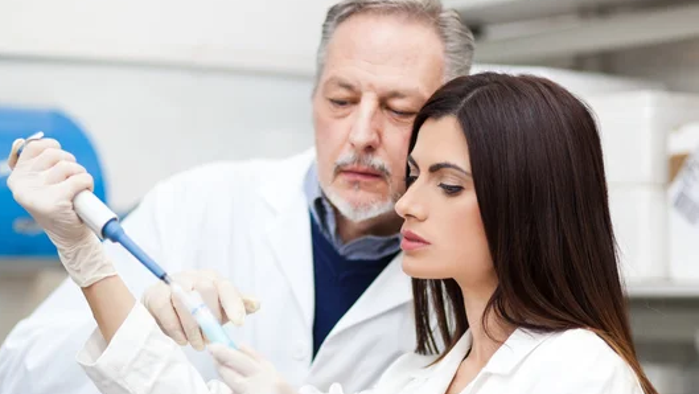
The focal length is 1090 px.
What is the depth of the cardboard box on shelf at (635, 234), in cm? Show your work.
Edges: (636, 184), (645, 282)
Actual size ≈ 19.9 cm
Size in pixels = √((645 − 636)² + (282 − 184)²) = 98 px
Depth = focal length × actual size ÷ size in pixels = 1090 × 19.9 ÷ 98 = 221.3 cm
